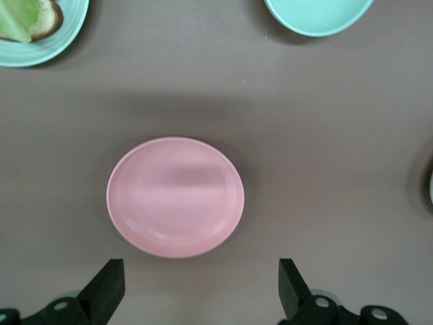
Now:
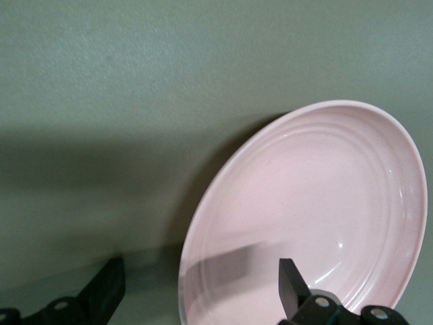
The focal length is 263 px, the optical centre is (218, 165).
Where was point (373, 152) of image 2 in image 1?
[217, 162]
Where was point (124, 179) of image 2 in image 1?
[97, 152]
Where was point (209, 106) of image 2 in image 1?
[131, 130]
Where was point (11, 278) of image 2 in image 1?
[59, 176]
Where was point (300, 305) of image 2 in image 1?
on the gripper
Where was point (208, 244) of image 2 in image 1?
[127, 183]
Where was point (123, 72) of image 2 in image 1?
[98, 115]
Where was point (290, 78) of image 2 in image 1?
[171, 121]
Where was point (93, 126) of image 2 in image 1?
[86, 132]
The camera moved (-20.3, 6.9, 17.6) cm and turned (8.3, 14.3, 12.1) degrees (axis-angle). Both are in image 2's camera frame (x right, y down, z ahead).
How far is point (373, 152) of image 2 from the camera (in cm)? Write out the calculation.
Match in image 1: (217, 162)
Lens distortion: small
Corrected for the turn = (217, 162) rotated by (-8.3, -14.3, -12.1) degrees = (153, 208)
Disparity in x = 153 - 373 = -220 px
Pixels from centre = 153 - 218 = -65 px
Depth = (focal length * move right - pixels from centre * move ahead) / disparity = (263 * (-20.3) - (-65) * 17.6) / (-220) = (-5338.9 - (-1144)) / (-220) = -4194.9 / (-220) = 19.1 cm
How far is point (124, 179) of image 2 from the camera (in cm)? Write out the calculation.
Match in image 1: (97, 152)
Lens distortion: small
Corrected for the turn = (97, 152) rotated by (-8.3, -14.3, -12.1) degrees = (8, 229)
Disparity in x = 8 - 124 = -116 px
Pixels from centre = 8 - 218 = -210 px
Depth = (focal length * move right - pixels from centre * move ahead) / disparity = (263 * (-20.3) - (-210) * 17.6) / (-116) = (-5338.9 - (-3696)) / (-116) = -1642.9 / (-116) = 14.2 cm
